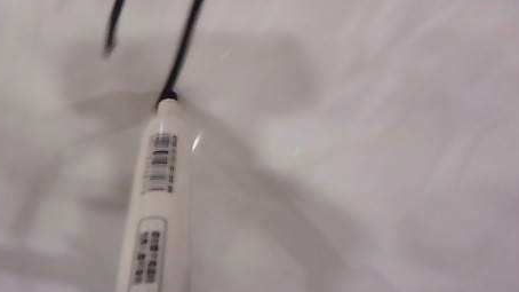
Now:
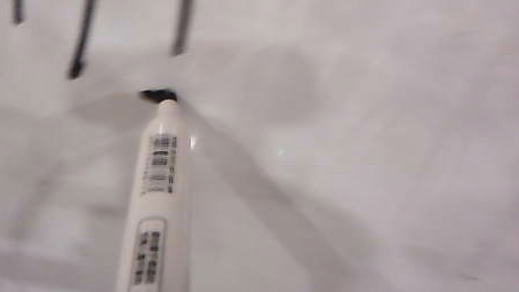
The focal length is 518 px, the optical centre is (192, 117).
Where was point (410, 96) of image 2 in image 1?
out of view
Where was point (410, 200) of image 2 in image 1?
[506, 236]
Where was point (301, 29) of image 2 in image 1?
[409, 66]
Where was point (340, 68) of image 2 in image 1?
[446, 105]
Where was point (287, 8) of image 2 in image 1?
[397, 45]
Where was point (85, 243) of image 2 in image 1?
hidden
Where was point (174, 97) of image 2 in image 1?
moved
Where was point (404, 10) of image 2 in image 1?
out of view
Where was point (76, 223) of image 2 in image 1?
hidden
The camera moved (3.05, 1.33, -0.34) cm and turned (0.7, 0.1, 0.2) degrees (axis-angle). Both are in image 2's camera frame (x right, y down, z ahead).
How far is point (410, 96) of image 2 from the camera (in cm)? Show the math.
Match in image 1: out of view, so can't triangulate
Depth ≈ 15.9 cm
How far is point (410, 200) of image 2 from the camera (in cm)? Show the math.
Match in image 1: (506, 236)
Lens distortion: small
Without the rotation = (506, 236) rotated by (-0.7, -0.1, -0.2) degrees = (506, 241)
Shift in x = 506 − 410 = 96 px
Pixels from centre = 506 − 192 = 314 px
Depth = (focal length × move right − pixels from centre × move ahead) ÷ shift = (518 × 3.05 − 314 × (-0.34)) ÷ 96 = (1579.9 − (-106.76)) ÷ 96 = 1686.66 ÷ 96 = 17.6 cm
